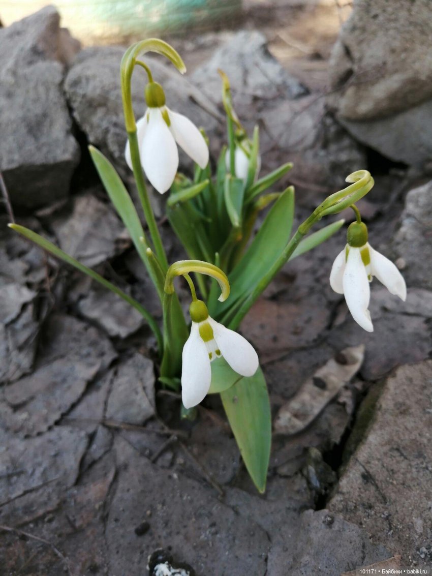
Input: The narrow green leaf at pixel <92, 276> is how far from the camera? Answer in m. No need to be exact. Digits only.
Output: 0.19
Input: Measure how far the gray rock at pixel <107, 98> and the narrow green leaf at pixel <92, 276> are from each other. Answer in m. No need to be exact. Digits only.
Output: 0.09
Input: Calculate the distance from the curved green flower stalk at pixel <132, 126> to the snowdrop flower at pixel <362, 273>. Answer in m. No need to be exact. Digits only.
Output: 0.07
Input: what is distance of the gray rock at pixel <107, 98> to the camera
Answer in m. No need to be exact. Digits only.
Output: 0.25
